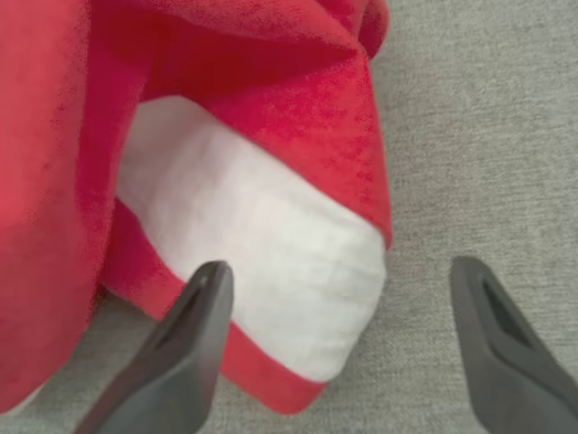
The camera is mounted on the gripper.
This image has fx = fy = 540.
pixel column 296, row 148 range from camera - 4.7 inches
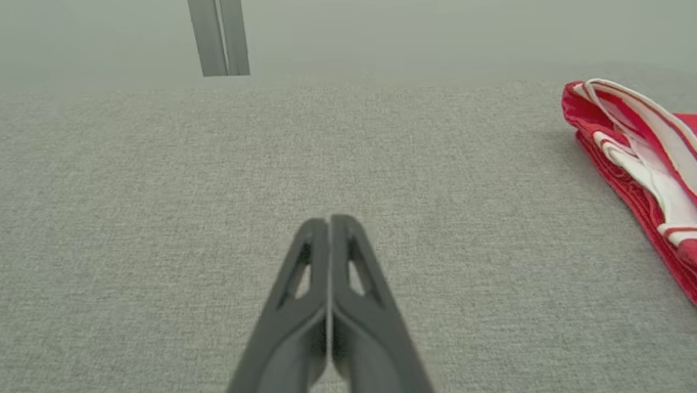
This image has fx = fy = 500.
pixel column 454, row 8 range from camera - 28.4 inches
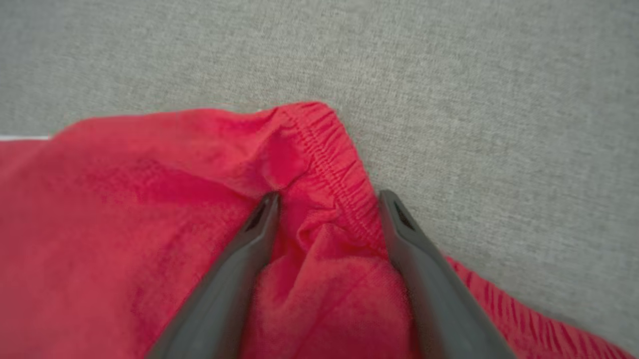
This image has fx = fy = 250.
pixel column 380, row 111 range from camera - 4.2 inches
